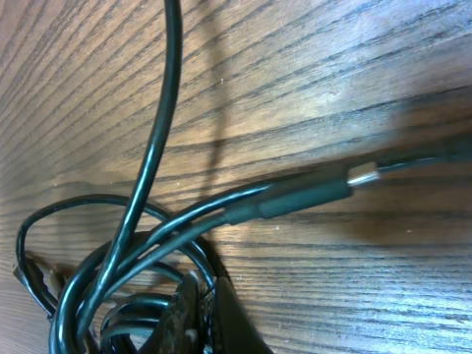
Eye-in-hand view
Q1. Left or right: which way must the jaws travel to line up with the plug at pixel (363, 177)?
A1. Right

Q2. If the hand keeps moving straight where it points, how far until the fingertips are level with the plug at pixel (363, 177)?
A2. About 1.2cm

